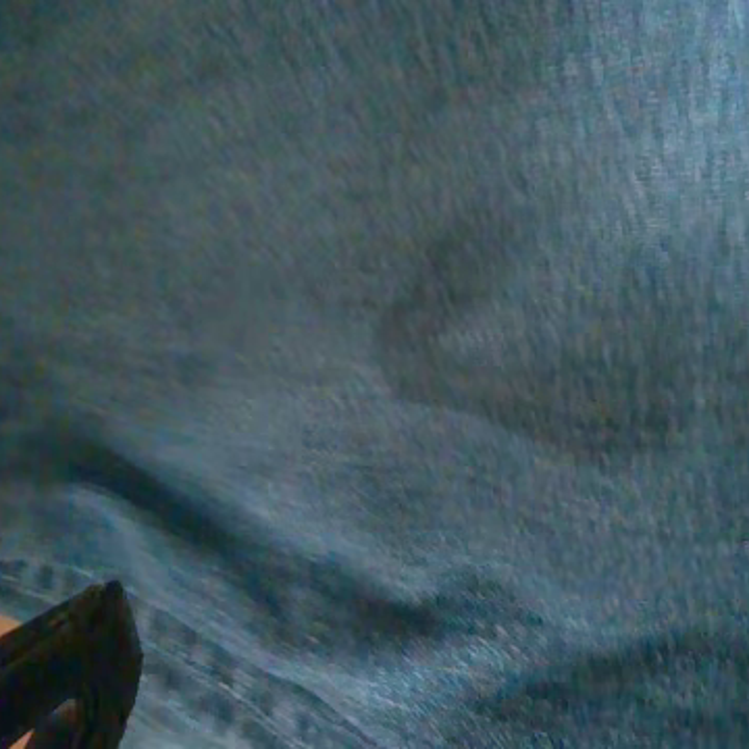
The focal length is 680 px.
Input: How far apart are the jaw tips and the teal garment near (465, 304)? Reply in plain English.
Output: Something like 4.6 cm.
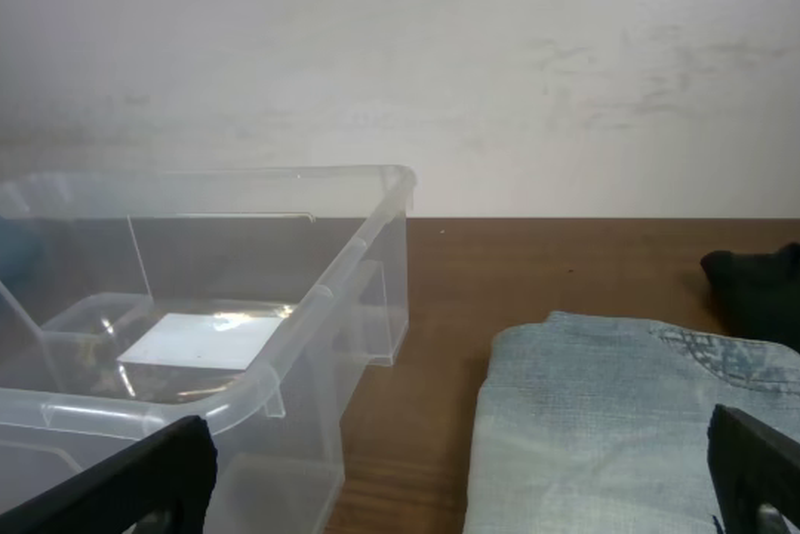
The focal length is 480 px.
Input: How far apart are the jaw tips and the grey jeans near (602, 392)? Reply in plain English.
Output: Something like 20.2 cm.
